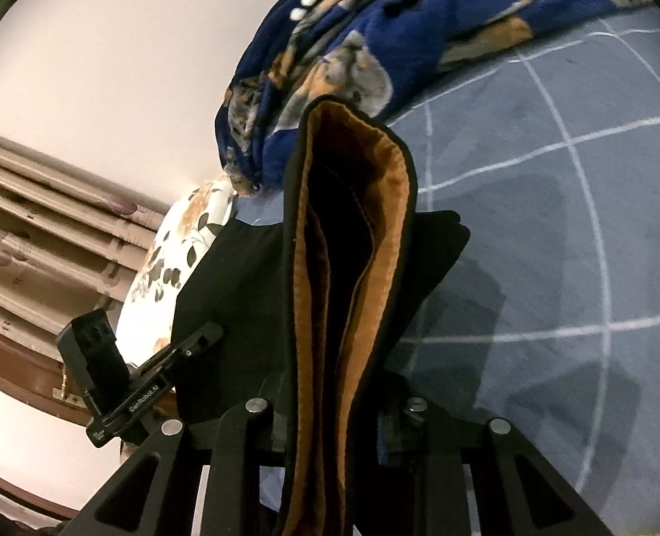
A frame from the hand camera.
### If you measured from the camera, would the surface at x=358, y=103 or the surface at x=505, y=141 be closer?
The surface at x=505, y=141, I think.

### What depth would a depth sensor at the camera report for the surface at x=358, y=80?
26.2 cm or so.

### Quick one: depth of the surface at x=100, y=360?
The surface at x=100, y=360 sits about 18.3 cm away.

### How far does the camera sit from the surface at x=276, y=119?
About 36.0 cm.

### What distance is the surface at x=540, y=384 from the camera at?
The surface at x=540, y=384 sits about 10.7 cm away.

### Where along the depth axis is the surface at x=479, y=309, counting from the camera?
Around 15.4 cm.

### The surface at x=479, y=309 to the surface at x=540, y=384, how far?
I get 6.2 cm.

